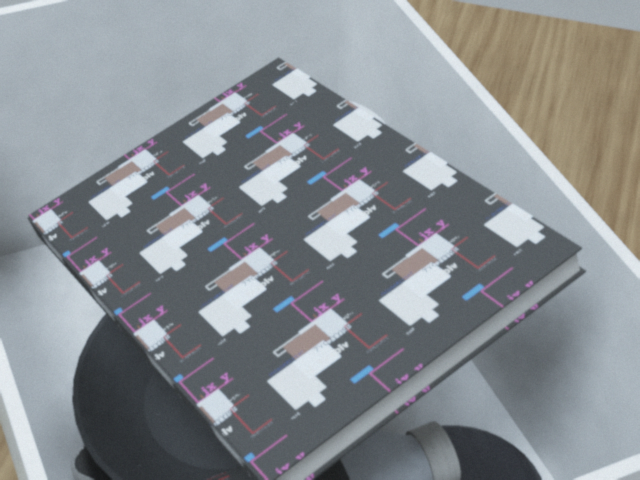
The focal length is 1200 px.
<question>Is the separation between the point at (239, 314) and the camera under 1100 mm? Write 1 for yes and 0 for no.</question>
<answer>1</answer>
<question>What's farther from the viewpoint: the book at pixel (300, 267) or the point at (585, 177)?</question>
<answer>That's the point at (585, 177).</answer>
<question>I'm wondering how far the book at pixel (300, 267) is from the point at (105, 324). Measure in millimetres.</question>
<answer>About 179 mm.</answer>
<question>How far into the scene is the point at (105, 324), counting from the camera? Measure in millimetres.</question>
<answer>Close to 646 mm.</answer>
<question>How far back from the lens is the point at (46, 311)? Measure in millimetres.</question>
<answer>I'd say 704 mm.</answer>
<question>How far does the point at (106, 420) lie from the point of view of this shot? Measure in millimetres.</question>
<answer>It's roughly 617 mm from the lens.</answer>
